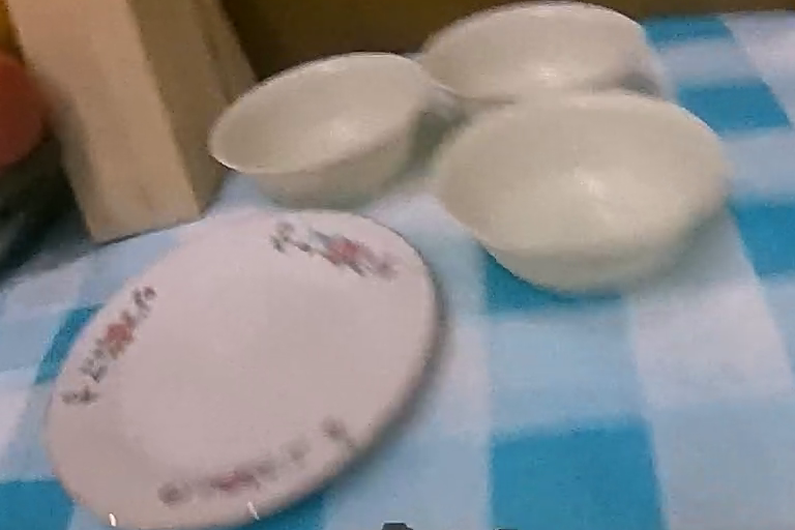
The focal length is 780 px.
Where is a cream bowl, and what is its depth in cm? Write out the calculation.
Position in the image: (585, 190)
Opposite edges: (451, 214), (727, 173)
Size in pixels = √((727 - 451)² + (214 - 173)²) = 279 px
Actual size ≈ 10.8 cm
Distance = focal length × actual size / size in pixels = 780 × 10.8 / 279 = 30.2 cm
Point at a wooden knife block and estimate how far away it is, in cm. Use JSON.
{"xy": [137, 60], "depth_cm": 35.0}
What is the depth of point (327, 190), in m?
0.359
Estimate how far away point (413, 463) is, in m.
0.266
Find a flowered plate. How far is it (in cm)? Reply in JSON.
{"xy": [252, 363], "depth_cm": 30.8}
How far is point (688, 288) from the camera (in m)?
0.294
